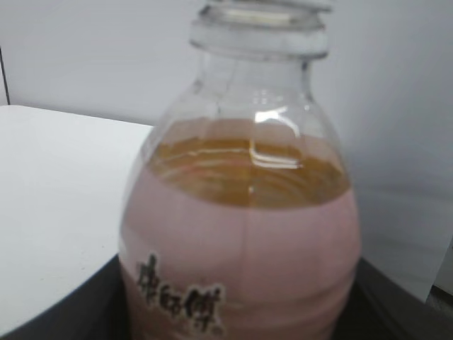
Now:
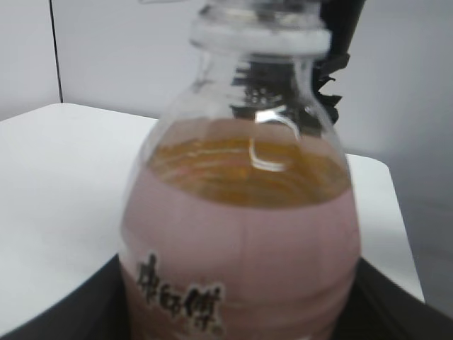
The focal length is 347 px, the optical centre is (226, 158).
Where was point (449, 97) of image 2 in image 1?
[396, 91]
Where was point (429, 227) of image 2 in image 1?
[384, 219]
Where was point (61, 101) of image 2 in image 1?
[9, 103]
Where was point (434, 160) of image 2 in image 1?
[385, 153]
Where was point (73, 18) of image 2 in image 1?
[17, 16]
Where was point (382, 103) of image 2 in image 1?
[333, 98]
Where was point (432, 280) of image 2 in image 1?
[389, 270]
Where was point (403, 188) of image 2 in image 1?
[358, 181]
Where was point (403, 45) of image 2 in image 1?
[351, 40]
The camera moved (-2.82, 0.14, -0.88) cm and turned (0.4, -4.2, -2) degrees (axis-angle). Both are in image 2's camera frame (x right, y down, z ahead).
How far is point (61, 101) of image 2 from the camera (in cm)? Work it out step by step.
Same point in image 1: (9, 103)
Lens distortion: small
Corrected for the turn = (9, 103) rotated by (-0.4, 4.2, 2) degrees = (45, 101)
Shift in x = 45 - 61 = -16 px
Pixels from centre = 45 - 226 = -181 px
Depth = (focal length * move right - pixels from centre * move ahead) / shift = (347 * (-2.82) - (-181) * (-0.88)) / (-16) = (-978.54 - 159.28) / (-16) = -1137.82 / (-16) = 71.1 cm
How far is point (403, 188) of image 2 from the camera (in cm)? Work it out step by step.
Same point in image 1: (358, 181)
Lens distortion: small
Corrected for the turn = (358, 181) rotated by (-0.4, 4.2, 2) degrees = (387, 189)
Shift in x = 387 - 403 = -16 px
Pixels from centre = 387 - 226 = 161 px
Depth = (focal length * move right - pixels from centre * move ahead) / shift = (347 * (-2.82) - 161 * (-0.88)) / (-16) = (-978.54 - (-141.68)) / (-16) = -836.86 / (-16) = 52.3 cm
